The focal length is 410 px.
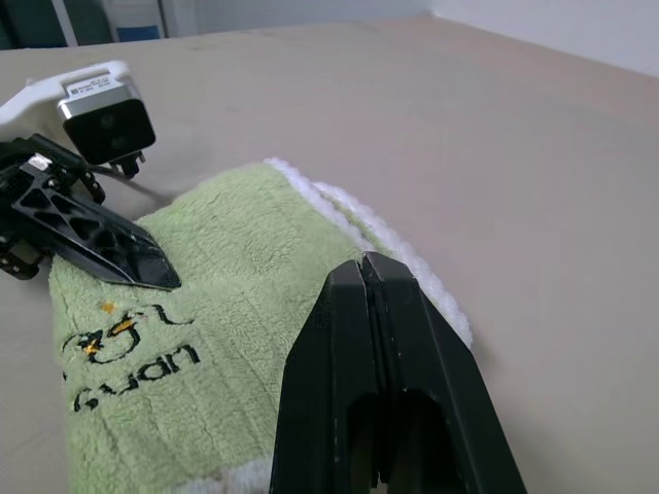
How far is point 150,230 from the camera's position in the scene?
188mm

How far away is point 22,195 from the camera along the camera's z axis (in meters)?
0.168

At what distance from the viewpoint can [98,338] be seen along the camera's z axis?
0.135 metres

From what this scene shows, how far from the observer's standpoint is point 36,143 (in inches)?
7.34

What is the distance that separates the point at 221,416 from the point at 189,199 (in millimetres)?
122

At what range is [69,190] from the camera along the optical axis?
0.588ft

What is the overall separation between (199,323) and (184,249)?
0.154 ft

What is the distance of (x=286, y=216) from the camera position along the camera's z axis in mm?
172

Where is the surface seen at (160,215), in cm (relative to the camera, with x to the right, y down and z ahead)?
(-8.0, -1.5, 19.8)

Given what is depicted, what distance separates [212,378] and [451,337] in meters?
0.075

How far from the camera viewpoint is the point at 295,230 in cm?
16.3

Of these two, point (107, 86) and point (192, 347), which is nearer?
point (192, 347)

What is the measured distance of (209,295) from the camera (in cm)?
14.7

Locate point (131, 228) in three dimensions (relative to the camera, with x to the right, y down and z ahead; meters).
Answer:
(-0.084, -0.008, 0.176)

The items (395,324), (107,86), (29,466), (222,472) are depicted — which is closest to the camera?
(395,324)

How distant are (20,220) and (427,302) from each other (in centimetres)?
17.2

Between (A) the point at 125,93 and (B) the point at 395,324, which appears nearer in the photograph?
(B) the point at 395,324
